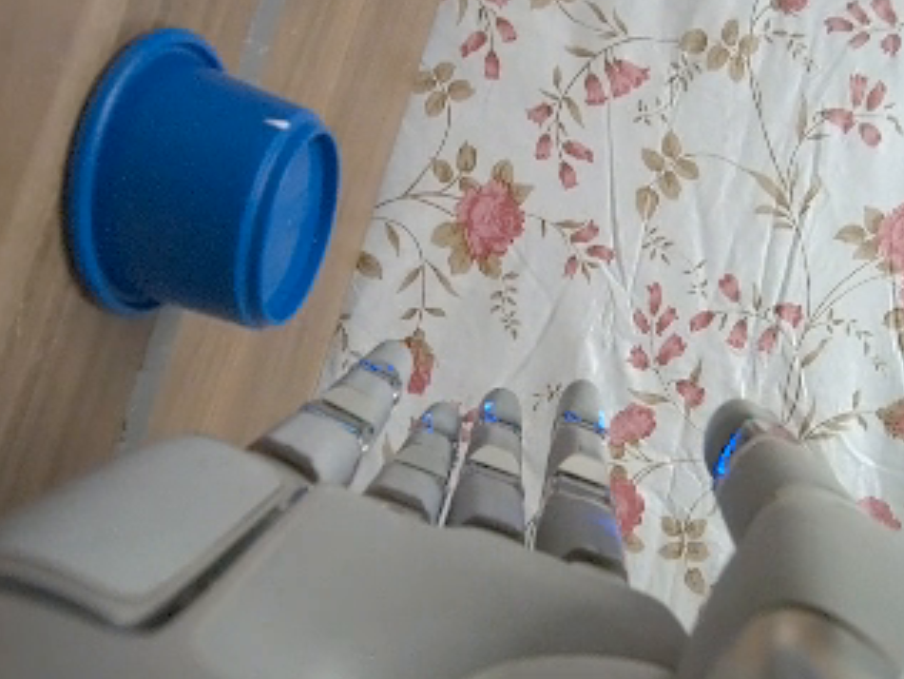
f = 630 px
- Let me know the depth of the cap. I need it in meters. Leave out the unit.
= 0.167
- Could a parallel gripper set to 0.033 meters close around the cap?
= No
